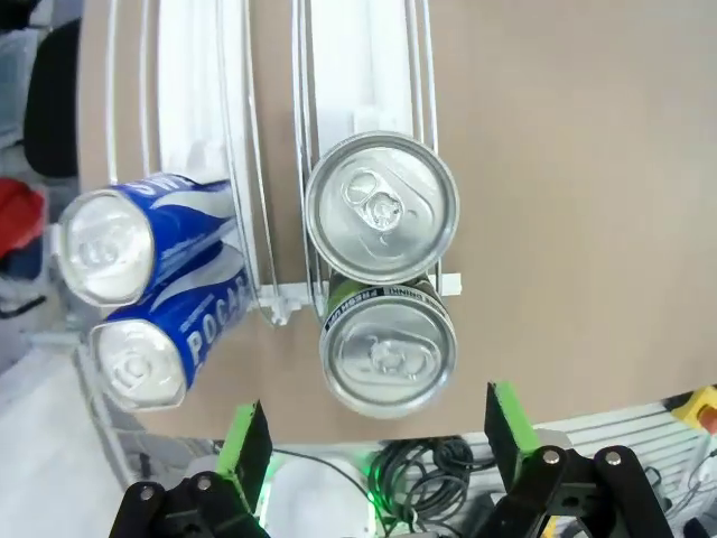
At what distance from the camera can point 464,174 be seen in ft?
0.916

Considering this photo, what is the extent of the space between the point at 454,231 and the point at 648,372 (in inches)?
13.44

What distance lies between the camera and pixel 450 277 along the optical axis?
0.299 metres

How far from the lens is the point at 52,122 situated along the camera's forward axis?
71.1 centimetres

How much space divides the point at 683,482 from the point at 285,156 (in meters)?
0.931

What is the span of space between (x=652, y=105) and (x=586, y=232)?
0.131 meters

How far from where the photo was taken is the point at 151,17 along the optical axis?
0.235 meters

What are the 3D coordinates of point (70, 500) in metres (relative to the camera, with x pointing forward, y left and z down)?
(1.124, 1.136, 0.882)

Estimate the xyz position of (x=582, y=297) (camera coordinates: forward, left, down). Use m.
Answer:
(0.308, -0.188, 0.019)

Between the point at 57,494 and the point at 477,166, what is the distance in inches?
67.74

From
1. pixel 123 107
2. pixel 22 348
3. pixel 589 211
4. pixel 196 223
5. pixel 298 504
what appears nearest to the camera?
pixel 196 223

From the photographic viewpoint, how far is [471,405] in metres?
0.336

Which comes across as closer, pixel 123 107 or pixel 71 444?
pixel 123 107

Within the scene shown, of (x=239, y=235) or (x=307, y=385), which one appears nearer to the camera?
(x=239, y=235)

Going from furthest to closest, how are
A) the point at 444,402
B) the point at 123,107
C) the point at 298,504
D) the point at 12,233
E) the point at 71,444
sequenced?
1. the point at 71,444
2. the point at 12,233
3. the point at 298,504
4. the point at 444,402
5. the point at 123,107

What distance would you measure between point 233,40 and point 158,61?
61 millimetres

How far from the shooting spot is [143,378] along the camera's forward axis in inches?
6.48

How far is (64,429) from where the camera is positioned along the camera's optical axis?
3.929 feet

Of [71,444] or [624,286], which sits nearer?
[624,286]

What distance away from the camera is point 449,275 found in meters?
0.299

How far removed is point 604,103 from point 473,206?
142 millimetres

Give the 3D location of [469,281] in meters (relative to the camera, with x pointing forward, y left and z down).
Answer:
(0.303, -0.084, 0.005)

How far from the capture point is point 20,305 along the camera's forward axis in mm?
1262
